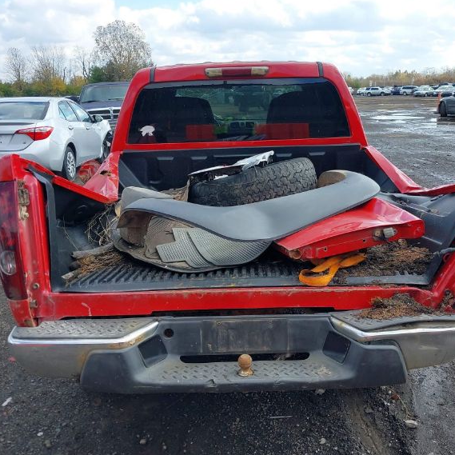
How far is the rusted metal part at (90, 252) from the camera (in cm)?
273.7
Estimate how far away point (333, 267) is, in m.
2.363
